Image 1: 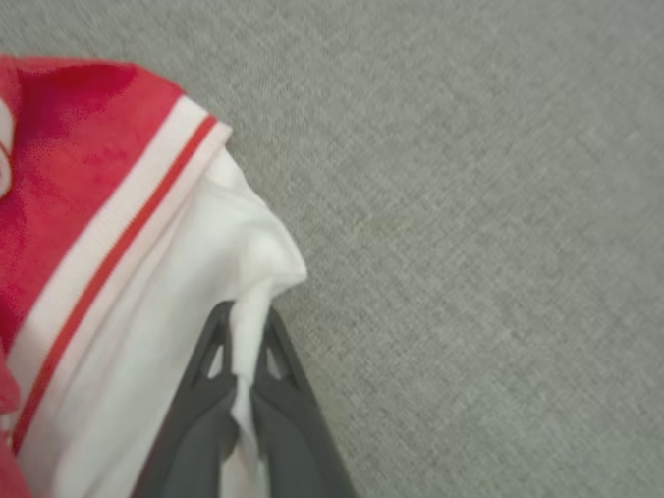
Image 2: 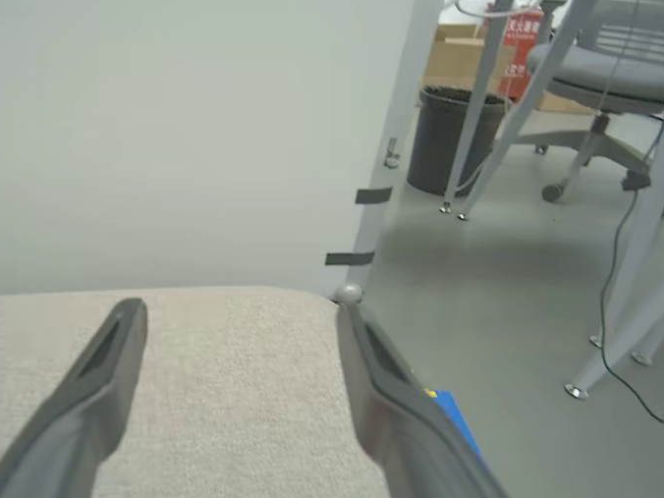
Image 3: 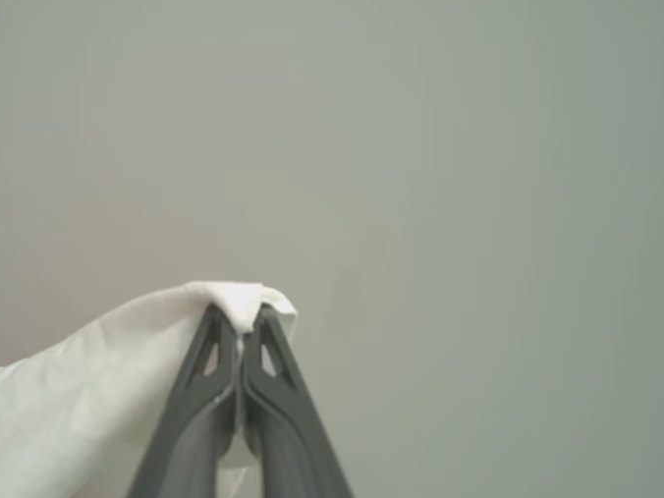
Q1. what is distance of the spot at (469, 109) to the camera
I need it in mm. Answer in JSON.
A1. {"result_mm": 311}

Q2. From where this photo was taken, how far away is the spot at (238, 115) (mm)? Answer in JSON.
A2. {"result_mm": 310}

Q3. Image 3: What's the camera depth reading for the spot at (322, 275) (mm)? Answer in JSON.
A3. {"result_mm": 335}

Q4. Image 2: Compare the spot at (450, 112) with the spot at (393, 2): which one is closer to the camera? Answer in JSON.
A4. {"result": "spot at (393, 2)"}

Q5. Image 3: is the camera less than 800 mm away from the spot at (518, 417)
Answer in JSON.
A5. {"result": true}

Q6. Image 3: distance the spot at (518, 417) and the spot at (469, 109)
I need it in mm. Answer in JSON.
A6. {"result_mm": 208}

